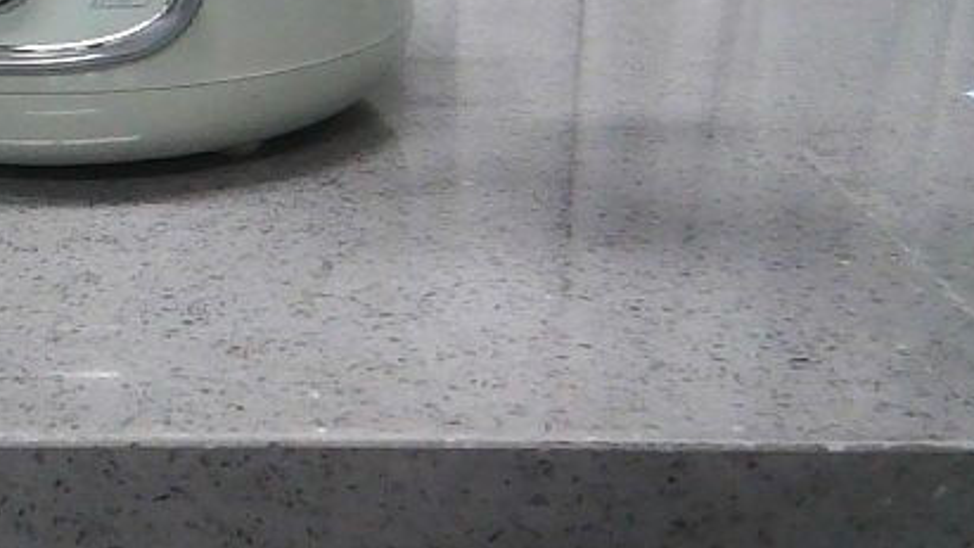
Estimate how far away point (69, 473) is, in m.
0.253
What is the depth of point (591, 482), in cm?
25.3
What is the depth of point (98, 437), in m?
0.251
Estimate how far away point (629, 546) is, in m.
0.260
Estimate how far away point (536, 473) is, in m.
0.252
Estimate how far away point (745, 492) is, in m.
0.254
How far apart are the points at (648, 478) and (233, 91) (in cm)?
18.2
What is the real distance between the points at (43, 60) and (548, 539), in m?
0.202
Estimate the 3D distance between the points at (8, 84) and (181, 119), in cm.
5.3
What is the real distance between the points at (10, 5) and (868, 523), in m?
0.258
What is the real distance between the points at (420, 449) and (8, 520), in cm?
9.2
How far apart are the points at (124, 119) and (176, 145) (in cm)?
2.1
